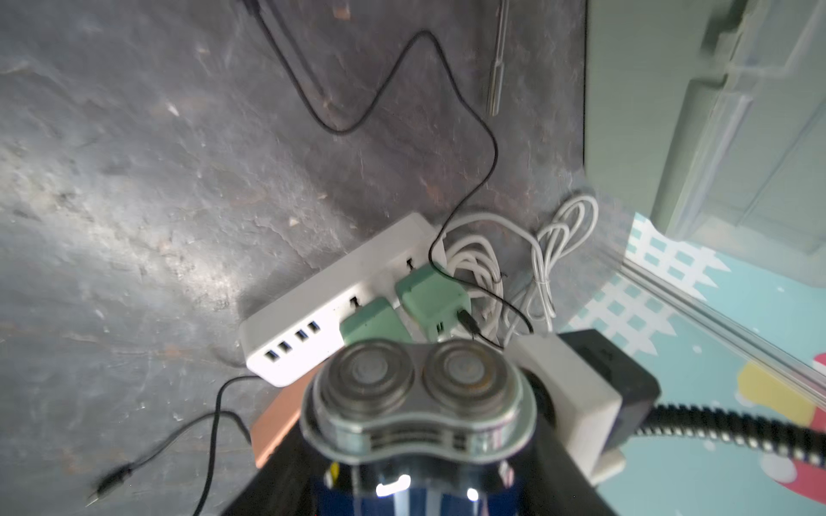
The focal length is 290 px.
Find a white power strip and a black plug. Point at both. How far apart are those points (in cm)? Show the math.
White power strip: at (291, 336), depth ≈ 19.3 cm
Black plug: at (113, 480), depth ≈ 21.1 cm
Gap across the image ≈ 17.3 cm
Depth gap = 21.1 − 19.3 = 1.8 cm
Straight-line distance = √(gap across the image² + depth gap²) = √(17.3² + 1.8²) = 17.4 cm
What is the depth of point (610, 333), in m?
0.704
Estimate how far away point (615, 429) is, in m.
0.101
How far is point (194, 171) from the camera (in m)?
0.143
